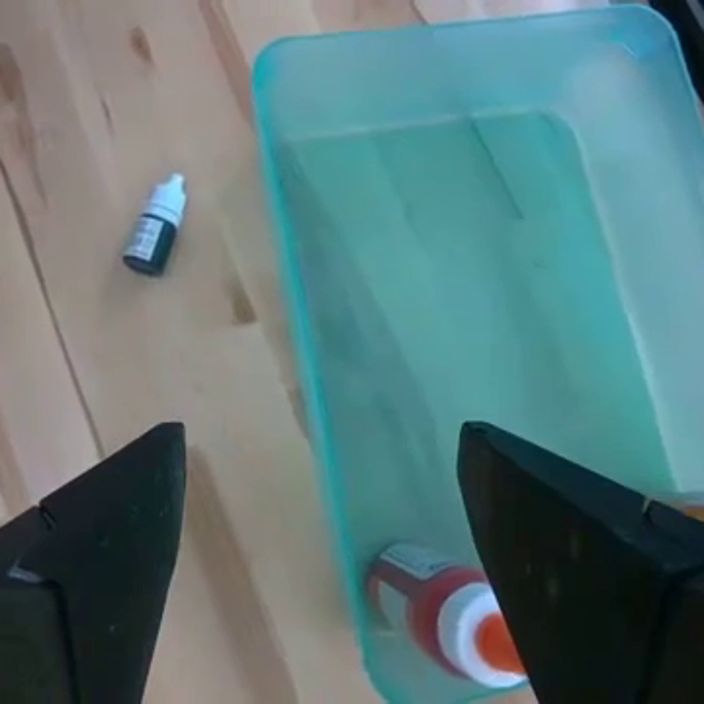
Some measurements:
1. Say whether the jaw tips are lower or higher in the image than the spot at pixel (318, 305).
lower
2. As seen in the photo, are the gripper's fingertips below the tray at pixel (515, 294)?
yes
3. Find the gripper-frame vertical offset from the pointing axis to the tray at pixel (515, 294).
down by 2.9 centimetres
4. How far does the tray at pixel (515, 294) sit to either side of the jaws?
right by 10.7 centimetres
